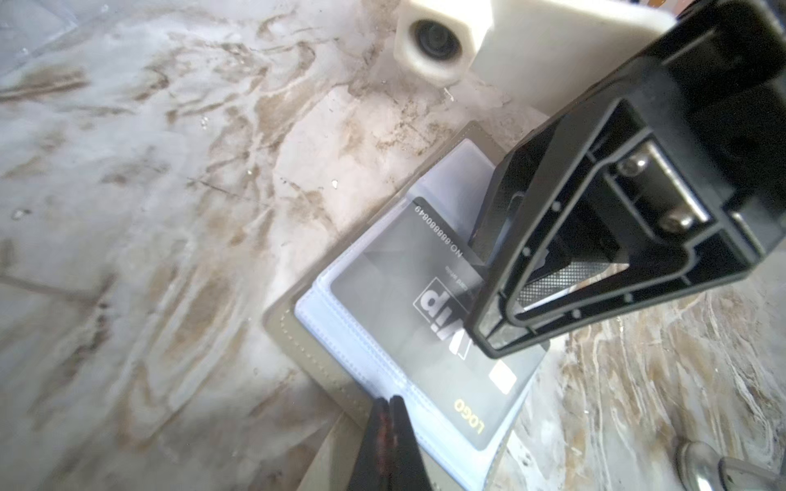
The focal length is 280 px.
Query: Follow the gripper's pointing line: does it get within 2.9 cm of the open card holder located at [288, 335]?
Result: no
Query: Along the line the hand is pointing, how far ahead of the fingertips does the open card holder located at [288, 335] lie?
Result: 0.014 m
